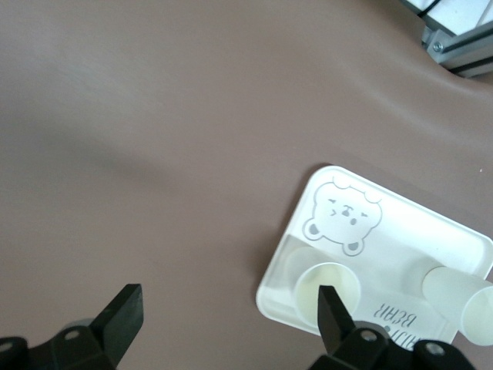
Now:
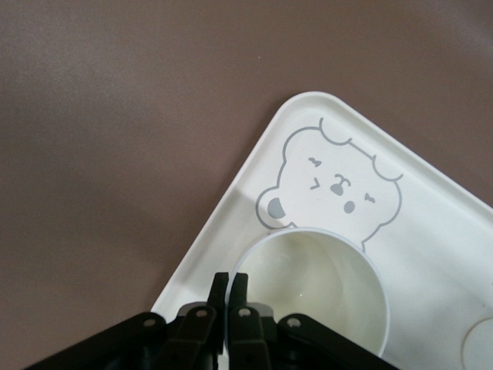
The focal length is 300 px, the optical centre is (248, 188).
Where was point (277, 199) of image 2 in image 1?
[314, 224]
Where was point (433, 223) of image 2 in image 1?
[401, 222]
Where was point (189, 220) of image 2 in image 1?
[268, 243]
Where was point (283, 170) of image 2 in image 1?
[315, 209]
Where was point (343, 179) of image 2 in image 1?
[348, 207]
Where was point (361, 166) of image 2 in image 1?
[358, 198]
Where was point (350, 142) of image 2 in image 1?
[350, 186]
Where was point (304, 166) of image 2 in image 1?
[326, 204]
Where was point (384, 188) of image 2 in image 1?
[371, 208]
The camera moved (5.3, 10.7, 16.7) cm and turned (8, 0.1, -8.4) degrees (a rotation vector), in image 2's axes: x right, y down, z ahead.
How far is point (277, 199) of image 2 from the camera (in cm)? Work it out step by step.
In image 1: (314, 224)
Lens distortion: small
With the camera's turn undone = (314, 224) rotated by (-8, -0.1, 8.4) degrees = (306, 277)
Disparity in y = 277 − 199 = 78 px
Pixels from centre = 277 − 188 = 89 px
Depth = (focal length × move down − pixels from centre × move ahead) ÷ disparity = (300 × 10.7 − 89 × 16.7) ÷ 78 = (3210 − 1486.3) ÷ 78 = 1723.7 ÷ 78 = 22.1 cm
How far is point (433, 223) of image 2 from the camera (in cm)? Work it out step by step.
In image 1: (401, 222)
Lens distortion: small
With the camera's turn undone = (401, 222) rotated by (-8, -0.1, 8.4) degrees = (395, 288)
Disparity in y = 288 − 223 = 65 px
Pixels from centre = 288 − 188 = 100 px
Depth = (focal length × move down − pixels from centre × move ahead) ÷ disparity = (300 × 10.7 − 100 × 16.7) ÷ 65 = (3210 − 1670) ÷ 65 = 1540 ÷ 65 = 23.7 cm
